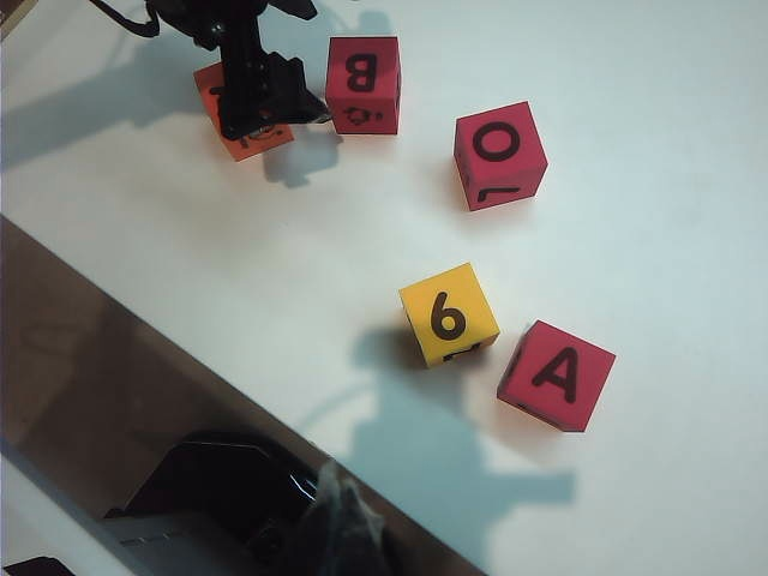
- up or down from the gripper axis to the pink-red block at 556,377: down
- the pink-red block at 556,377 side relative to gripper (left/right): right
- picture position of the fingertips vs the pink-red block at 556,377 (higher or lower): lower
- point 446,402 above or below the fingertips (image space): above
